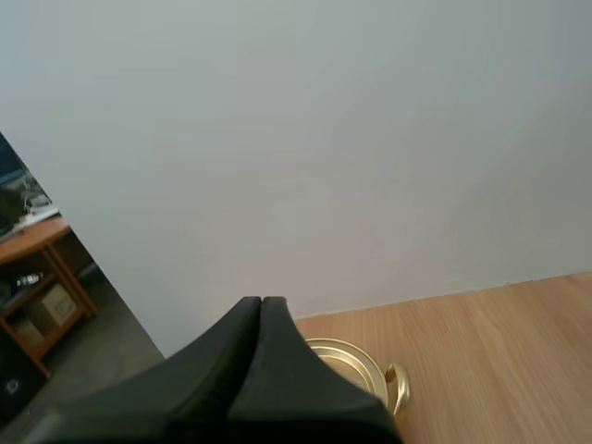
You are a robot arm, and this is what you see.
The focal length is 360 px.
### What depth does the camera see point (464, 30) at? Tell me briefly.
Point (464, 30) is at a depth of 366 millimeters.

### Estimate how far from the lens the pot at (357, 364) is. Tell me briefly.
From where the picture was taken, the pot at (357, 364) is about 374 millimeters away.

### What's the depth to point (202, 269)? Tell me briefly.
Measured from the camera, point (202, 269) is 558 millimeters away.

